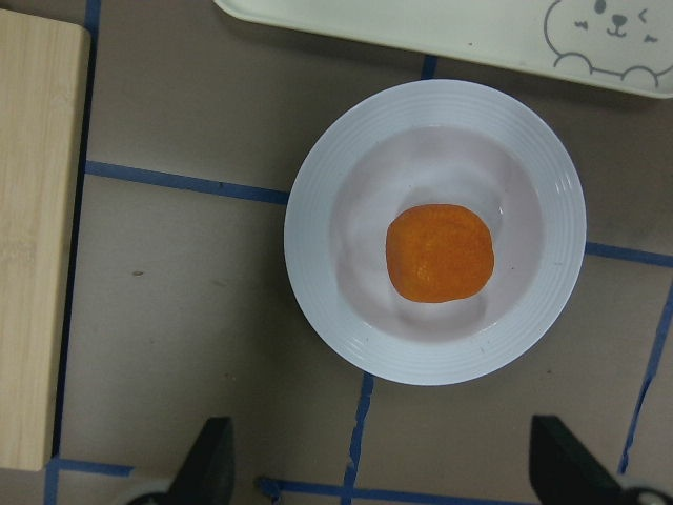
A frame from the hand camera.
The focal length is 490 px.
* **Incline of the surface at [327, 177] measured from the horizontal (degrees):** 19
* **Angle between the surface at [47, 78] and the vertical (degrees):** 90
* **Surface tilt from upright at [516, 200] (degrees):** 50
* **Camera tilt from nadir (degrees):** 10
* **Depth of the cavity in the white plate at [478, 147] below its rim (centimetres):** 3
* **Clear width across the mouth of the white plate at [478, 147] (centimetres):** 20
